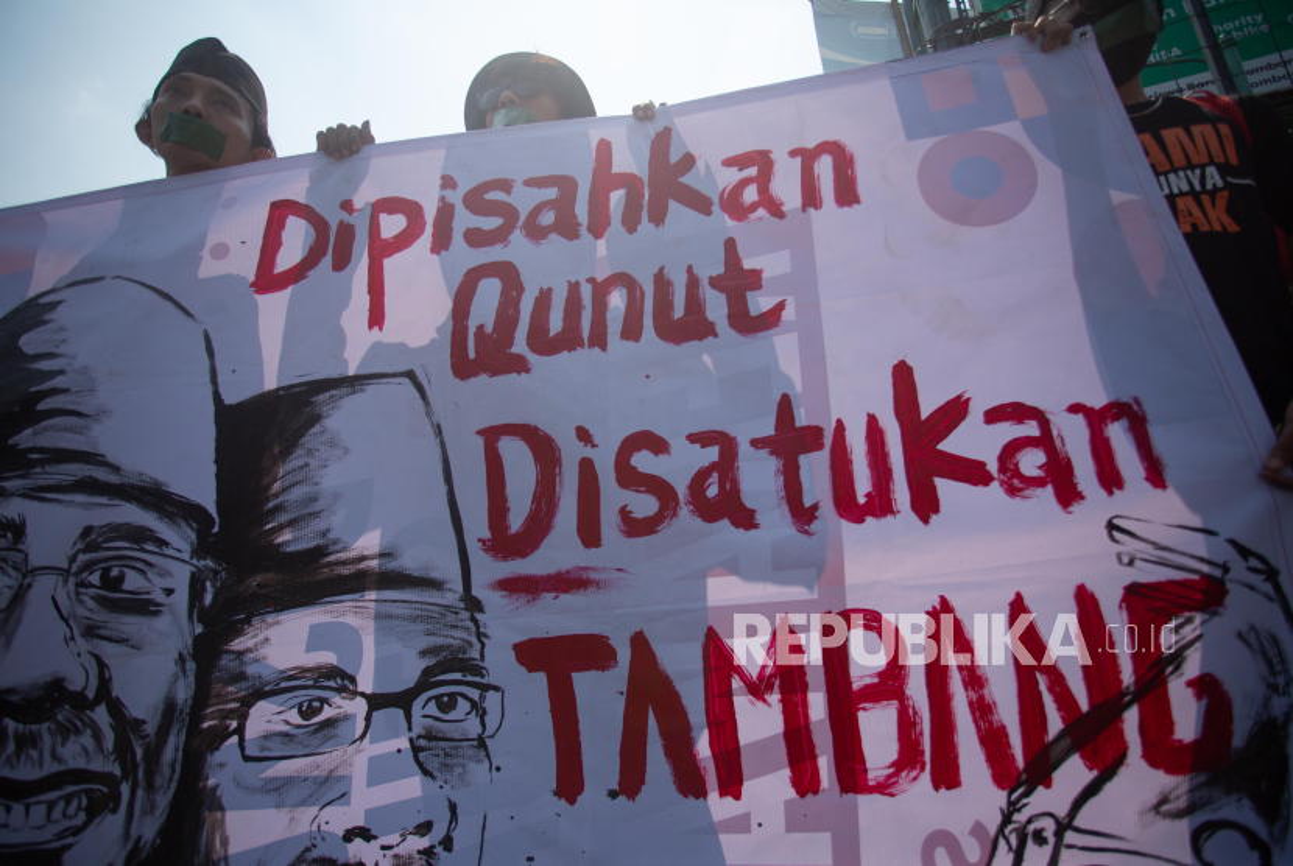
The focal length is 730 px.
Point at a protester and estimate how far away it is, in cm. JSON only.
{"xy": [502, 102], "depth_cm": 114.7}
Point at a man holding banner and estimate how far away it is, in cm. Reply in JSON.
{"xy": [206, 112], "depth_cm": 100.7}
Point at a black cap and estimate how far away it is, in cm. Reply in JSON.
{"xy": [530, 63], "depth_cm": 121.8}
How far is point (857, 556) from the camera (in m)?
0.725
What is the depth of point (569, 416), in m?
0.797
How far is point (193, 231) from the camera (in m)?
0.919
